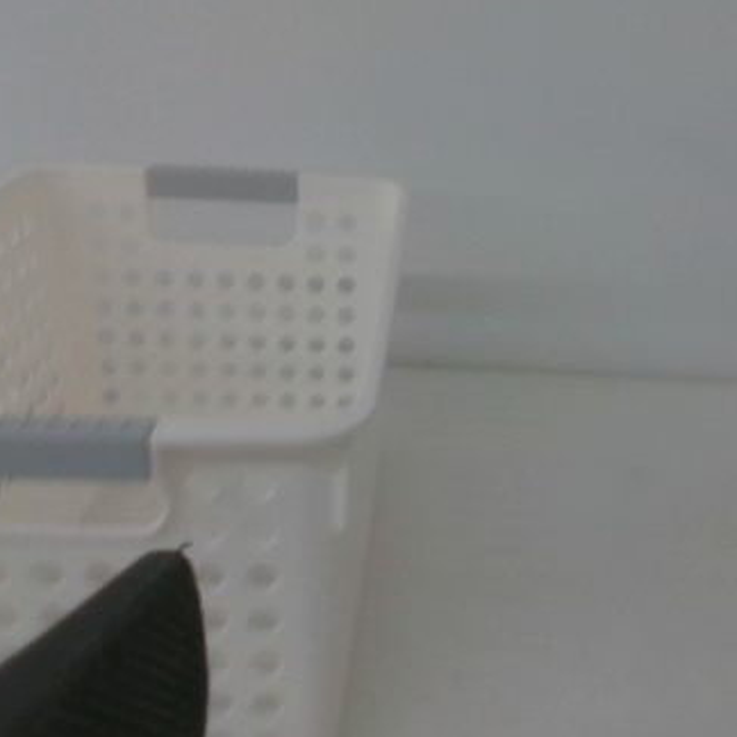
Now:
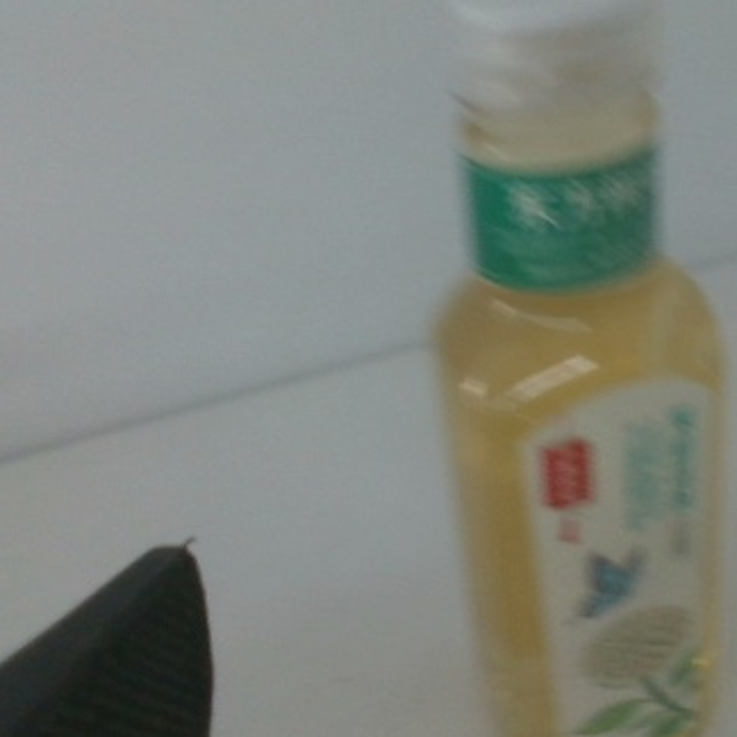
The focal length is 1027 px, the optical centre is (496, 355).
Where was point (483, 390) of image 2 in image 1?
out of view
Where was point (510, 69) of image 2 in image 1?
out of view
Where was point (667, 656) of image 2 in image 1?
out of view
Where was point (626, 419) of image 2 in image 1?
out of view
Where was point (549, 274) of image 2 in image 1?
out of view
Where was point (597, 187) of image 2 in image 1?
out of view
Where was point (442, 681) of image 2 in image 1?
out of view
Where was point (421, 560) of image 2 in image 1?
out of view
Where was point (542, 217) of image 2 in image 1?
out of view
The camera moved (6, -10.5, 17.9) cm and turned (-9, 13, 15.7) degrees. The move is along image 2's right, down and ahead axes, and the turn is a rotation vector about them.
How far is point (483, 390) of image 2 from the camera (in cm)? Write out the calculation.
In image 1: out of view, so can't triangulate
Depth by eye ≈ 21.0 cm
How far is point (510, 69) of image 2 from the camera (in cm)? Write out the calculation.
In image 1: out of view, so can't triangulate
Depth by eye ≈ 17.9 cm
